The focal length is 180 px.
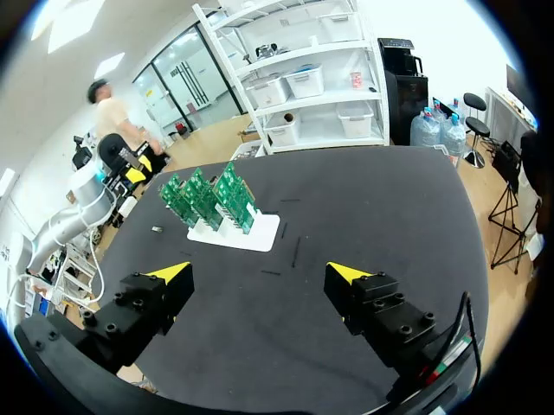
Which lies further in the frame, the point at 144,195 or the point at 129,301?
the point at 144,195

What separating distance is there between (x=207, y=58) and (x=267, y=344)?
3.932 m

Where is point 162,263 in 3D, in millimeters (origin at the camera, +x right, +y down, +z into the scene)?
(-260, 160, 396)

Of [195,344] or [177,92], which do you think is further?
[177,92]

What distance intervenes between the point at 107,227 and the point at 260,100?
3.520 meters

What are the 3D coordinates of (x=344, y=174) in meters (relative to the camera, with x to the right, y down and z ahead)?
(0.177, -0.058, 0.371)

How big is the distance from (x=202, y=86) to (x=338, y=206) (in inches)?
155.47

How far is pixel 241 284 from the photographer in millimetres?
291

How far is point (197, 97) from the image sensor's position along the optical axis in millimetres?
3347

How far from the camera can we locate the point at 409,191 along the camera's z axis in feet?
0.898

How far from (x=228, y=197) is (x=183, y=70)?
4121 mm

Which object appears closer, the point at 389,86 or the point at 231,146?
the point at 389,86

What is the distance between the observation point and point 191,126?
3983 millimetres

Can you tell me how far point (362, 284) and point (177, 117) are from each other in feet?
16.144

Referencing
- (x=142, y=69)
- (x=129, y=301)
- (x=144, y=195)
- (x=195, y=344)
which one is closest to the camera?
(x=129, y=301)

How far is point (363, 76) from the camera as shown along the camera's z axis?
4.007 ft

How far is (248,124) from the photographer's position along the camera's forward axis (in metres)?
2.895

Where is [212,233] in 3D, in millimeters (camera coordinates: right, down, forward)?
(-117, 75, 398)

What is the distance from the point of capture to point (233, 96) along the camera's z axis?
10.452 ft

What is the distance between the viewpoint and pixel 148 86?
322.0 cm

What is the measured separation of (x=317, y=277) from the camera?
0.827 feet

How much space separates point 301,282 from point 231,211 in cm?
15.7

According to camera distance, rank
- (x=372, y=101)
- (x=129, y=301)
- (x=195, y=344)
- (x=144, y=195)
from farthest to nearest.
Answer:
(x=372, y=101) → (x=144, y=195) → (x=195, y=344) → (x=129, y=301)
